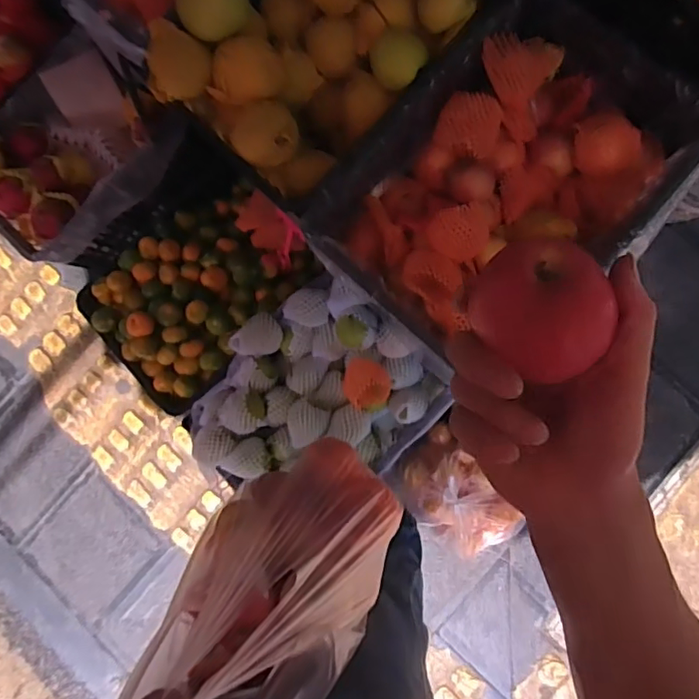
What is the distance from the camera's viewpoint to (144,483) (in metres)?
1.48

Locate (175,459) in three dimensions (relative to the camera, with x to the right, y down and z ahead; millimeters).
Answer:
(-436, 271, 1452)

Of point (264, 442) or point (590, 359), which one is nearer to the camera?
point (590, 359)

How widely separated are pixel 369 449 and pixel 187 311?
44.6cm

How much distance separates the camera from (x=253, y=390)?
1059mm

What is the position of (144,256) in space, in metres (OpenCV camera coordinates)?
(-0.406, -0.192, 1.105)

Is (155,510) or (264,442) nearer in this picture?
(264,442)

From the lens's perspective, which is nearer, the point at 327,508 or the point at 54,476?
the point at 327,508

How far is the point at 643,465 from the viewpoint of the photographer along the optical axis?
1.25m

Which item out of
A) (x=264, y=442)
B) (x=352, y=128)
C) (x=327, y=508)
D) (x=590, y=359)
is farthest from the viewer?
(x=264, y=442)

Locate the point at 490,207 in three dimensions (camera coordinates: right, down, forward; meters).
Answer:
(0.220, -0.220, 0.795)

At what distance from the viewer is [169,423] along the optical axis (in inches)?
57.51

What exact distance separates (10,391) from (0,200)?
1.865ft

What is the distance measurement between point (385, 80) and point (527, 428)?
2.002ft

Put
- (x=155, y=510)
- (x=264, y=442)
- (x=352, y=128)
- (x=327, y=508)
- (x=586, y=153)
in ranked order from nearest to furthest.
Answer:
(x=327, y=508) → (x=586, y=153) → (x=352, y=128) → (x=264, y=442) → (x=155, y=510)

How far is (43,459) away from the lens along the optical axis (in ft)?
5.03

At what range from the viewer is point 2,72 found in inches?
47.78

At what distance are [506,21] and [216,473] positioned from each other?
36.36 inches

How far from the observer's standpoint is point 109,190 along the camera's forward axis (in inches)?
47.24

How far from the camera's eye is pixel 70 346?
1495 mm

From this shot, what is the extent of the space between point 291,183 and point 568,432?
631mm

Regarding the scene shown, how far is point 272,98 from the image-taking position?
2.388 feet

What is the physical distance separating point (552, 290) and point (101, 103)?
1.34 m
